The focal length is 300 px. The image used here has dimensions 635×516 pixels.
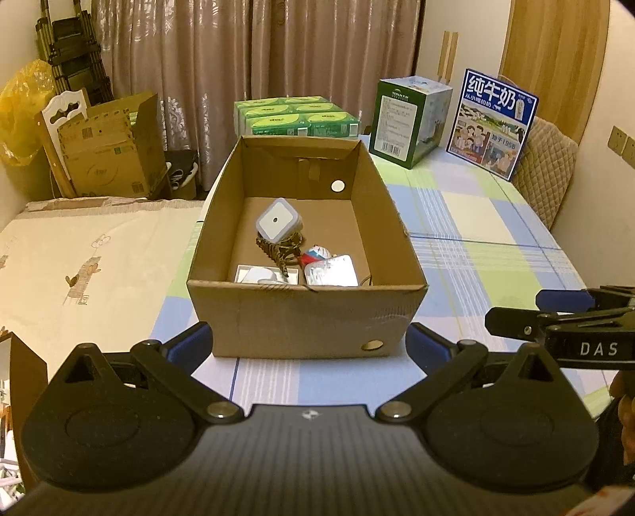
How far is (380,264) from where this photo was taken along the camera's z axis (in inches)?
15.49

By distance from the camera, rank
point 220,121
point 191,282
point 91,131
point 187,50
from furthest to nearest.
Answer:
point 220,121
point 187,50
point 91,131
point 191,282

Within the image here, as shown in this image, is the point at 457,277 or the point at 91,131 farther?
the point at 91,131

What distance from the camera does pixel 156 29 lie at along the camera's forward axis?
114.1 cm

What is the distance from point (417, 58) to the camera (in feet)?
4.195

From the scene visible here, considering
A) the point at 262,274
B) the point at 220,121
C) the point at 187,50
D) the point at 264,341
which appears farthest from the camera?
the point at 220,121

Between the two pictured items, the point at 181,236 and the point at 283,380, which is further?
the point at 181,236

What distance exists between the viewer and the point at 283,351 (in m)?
0.309

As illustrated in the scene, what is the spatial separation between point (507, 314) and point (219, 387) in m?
0.285

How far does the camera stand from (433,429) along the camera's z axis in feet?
0.165

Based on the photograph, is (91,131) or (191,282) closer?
(191,282)

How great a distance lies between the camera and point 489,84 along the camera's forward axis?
2.012 ft

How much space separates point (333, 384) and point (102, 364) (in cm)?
28.0

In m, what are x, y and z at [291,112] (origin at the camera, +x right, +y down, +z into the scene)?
(-0.046, -0.339, 0.666)

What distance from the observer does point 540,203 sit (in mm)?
870

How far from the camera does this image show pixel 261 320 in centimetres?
26.6

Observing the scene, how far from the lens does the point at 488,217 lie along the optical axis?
0.580 metres

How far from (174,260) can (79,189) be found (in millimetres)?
733

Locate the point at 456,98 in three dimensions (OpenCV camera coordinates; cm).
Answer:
(50.1, -52.7, 83.0)

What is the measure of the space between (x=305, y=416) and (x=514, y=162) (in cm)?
91.3

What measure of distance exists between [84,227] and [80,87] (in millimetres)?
981

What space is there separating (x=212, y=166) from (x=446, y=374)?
1901mm

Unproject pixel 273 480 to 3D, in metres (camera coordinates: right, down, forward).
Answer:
(-0.006, 0.040, 0.040)
